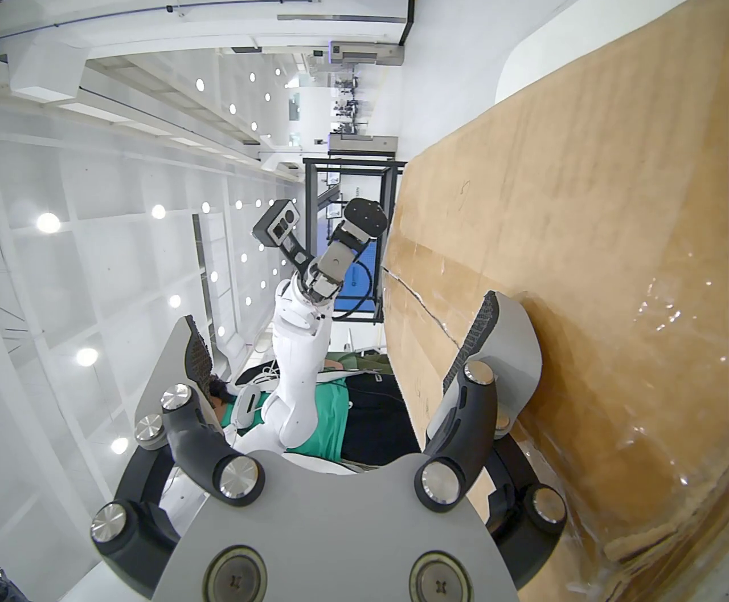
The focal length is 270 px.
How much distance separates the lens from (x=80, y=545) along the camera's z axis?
8.614 ft

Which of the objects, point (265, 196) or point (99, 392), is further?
point (265, 196)

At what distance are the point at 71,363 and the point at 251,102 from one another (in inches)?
190.62

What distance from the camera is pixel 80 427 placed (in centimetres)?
321.6

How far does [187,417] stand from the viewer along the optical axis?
0.073 m

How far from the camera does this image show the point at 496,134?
12.9 centimetres

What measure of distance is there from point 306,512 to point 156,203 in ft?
16.373

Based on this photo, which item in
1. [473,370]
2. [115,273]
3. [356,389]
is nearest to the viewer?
[473,370]

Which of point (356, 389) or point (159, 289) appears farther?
point (159, 289)

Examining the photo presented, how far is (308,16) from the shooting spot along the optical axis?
3061 millimetres

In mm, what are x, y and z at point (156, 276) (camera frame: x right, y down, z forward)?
(-2883, -239, 4054)

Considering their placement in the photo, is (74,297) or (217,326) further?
(217,326)

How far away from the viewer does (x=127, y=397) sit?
12.323 feet

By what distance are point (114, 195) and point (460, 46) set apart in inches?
165.14

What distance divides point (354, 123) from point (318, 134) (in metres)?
0.698

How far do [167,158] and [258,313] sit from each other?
3.361 meters

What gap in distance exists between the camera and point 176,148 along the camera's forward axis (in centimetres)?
409.1

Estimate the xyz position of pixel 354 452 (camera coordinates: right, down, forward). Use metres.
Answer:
(0.014, 0.506, 0.849)

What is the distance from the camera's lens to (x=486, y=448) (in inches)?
2.63

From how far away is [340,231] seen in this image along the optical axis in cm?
36.2

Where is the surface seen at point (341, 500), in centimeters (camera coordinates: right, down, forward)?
(-0.2, 4.3, 5.5)

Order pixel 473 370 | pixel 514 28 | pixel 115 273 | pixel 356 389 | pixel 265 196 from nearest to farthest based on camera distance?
pixel 473 370
pixel 356 389
pixel 514 28
pixel 115 273
pixel 265 196

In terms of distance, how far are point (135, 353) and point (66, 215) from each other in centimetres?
196.7
